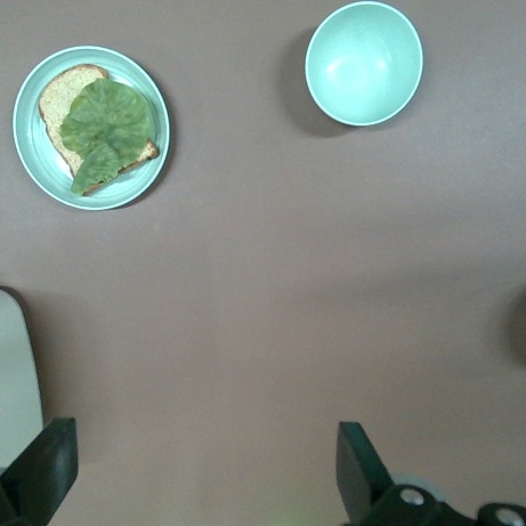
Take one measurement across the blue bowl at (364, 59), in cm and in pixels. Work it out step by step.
True size ≈ 13.4 cm
Edge pixels: (306, 63), (422, 63)
Size in pixels = 422 - 306 = 116 px
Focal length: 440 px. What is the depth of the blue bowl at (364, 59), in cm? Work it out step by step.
Depth = focal length × true size / size in pixels = 440 × 13.4 / 116 = 50.8 cm
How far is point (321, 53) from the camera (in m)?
0.531
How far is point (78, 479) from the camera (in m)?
0.686
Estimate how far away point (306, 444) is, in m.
0.665
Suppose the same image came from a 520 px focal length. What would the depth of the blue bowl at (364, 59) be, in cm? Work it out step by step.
Depth = focal length × true size / size in pixels = 520 × 13.4 / 116 = 60.1 cm
